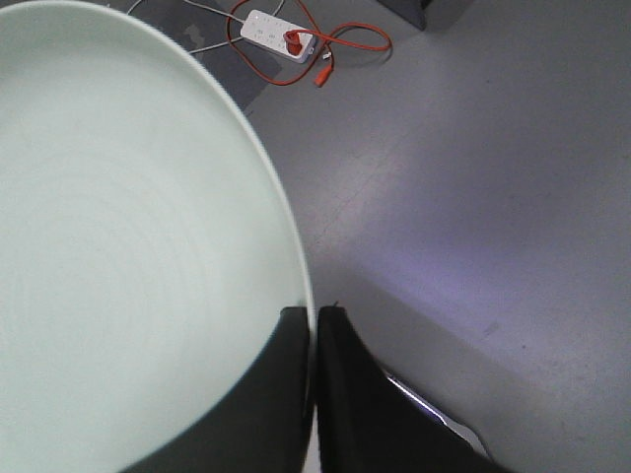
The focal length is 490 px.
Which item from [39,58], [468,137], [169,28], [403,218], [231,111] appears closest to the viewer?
[231,111]

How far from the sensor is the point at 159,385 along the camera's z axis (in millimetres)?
143

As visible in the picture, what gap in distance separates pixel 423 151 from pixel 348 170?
0.700ft

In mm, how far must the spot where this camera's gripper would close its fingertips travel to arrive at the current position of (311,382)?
13

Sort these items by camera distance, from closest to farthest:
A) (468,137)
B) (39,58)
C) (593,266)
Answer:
(39,58) < (593,266) < (468,137)

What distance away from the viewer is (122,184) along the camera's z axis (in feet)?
0.487

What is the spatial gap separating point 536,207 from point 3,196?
37.66 inches

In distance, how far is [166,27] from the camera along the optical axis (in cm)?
172.9

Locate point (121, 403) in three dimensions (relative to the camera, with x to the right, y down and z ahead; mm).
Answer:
(-58, 55, 146)

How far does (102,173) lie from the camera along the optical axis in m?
0.150

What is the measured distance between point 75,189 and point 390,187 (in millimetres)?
1201

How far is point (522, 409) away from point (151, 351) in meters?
0.962

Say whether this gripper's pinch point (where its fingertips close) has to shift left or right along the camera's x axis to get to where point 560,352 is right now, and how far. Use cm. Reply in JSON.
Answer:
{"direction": "right", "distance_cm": 45.3}

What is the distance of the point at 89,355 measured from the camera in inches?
5.90

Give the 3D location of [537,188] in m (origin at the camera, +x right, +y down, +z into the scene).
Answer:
(0.431, -0.062, 0.947)

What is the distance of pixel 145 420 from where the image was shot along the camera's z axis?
0.143 metres

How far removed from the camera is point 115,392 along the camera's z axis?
0.481 ft

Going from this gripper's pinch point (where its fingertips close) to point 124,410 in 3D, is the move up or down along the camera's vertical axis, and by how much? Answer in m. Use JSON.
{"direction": "down", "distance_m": 0.026}

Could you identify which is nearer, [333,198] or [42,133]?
[42,133]

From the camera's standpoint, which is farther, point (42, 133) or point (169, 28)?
point (169, 28)

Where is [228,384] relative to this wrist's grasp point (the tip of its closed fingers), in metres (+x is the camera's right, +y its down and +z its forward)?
(-0.024, 0.016, 0.015)

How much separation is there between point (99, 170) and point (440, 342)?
43.17 inches

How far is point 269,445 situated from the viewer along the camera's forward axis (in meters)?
0.063

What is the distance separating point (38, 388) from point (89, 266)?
0.042 metres

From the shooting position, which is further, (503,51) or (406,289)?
(406,289)

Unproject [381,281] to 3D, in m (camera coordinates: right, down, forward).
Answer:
(0.168, 0.155, 1.238)

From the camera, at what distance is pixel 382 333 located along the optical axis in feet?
3.932
